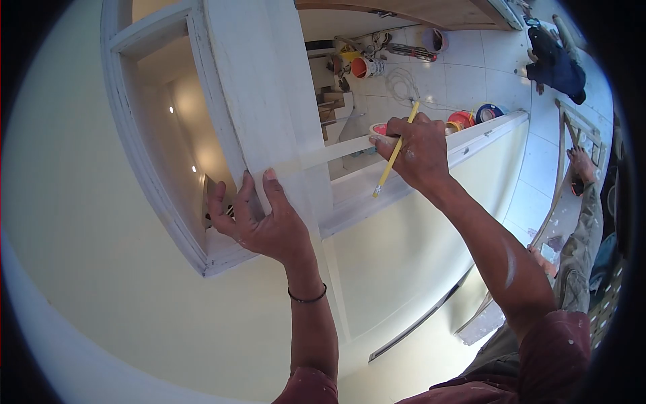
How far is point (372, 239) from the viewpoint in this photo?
0.453m

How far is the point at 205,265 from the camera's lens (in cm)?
30.8

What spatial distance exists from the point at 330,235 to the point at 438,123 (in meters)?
0.277

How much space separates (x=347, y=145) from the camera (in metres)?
0.306

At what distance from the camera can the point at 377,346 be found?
122.9 centimetres

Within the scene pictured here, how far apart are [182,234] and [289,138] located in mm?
213

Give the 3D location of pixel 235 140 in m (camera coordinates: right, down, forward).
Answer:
(-0.102, -0.086, 0.241)

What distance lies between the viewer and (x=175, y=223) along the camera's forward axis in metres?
0.251

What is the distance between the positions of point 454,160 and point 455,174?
0.042 metres

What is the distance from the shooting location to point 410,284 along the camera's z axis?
0.733 meters

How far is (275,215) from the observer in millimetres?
256

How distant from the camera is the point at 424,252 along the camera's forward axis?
2.089ft

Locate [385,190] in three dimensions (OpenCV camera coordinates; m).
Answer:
(0.145, -0.037, 0.418)

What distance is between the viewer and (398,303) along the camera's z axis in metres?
0.791

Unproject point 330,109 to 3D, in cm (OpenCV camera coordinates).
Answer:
(24.9, -167.7, 323.6)
